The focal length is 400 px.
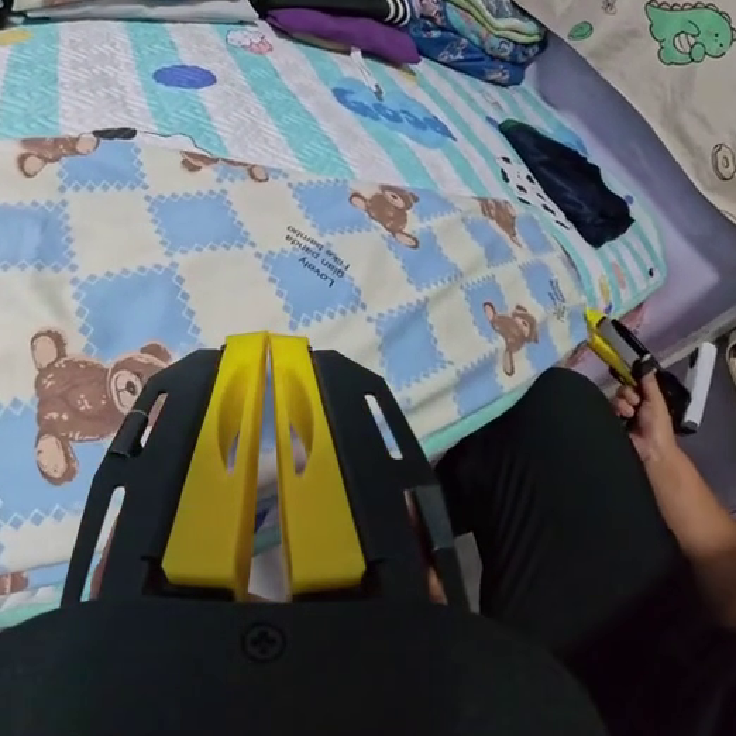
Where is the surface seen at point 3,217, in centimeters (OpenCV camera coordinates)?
(-24.8, -10.3, 18.2)

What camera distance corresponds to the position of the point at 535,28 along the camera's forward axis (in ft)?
3.072

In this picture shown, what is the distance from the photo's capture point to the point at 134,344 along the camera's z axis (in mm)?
214

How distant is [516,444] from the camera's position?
430 millimetres

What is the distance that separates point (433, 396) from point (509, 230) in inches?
12.42

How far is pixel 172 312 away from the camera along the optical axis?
23.7 centimetres

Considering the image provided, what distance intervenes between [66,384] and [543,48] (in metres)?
1.558

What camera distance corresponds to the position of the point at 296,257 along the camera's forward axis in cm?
31.4

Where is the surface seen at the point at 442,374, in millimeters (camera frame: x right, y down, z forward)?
(69, 6, 372)

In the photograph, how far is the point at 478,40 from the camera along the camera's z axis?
861mm

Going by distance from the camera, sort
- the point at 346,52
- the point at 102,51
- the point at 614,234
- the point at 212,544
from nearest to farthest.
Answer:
the point at 212,544, the point at 102,51, the point at 346,52, the point at 614,234

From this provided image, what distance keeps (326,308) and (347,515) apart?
248 mm

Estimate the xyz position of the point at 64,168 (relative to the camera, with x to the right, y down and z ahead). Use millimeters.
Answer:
(-231, -157, 221)

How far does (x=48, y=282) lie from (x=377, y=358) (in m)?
0.252

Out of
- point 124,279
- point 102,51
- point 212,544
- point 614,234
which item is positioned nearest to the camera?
point 212,544

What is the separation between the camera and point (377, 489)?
79mm

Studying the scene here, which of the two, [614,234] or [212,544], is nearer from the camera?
[212,544]

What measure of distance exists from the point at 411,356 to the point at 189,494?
29.2 cm

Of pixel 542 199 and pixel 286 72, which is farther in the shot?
pixel 542 199

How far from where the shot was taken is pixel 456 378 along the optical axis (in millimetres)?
383

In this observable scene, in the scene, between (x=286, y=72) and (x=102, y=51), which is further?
(x=286, y=72)

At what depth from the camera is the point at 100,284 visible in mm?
213

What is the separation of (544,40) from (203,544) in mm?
1571
